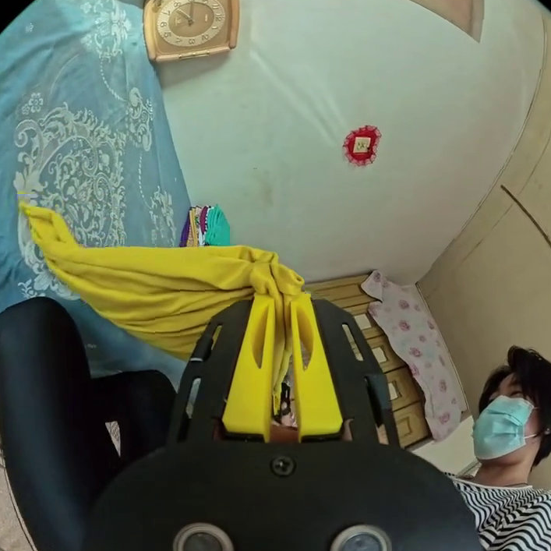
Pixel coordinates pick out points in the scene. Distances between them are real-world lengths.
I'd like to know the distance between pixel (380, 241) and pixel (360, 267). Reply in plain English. The distance from pixel (380, 241) to pixel (360, 267) is 42.0 cm.
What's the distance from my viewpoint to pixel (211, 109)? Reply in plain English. In camera coordinates, pixel (211, 109) has a depth of 93.7 cm.
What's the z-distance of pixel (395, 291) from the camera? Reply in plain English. Looking through the camera, pixel (395, 291) is about 238.4 cm away.
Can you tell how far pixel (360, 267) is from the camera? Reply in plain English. From the viewpoint of this photo, pixel (360, 267) is 242.4 cm away.
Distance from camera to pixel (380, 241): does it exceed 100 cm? Yes
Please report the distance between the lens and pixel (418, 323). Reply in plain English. Relative to the camera, pixel (418, 323) sits at a depth of 212.5 cm.
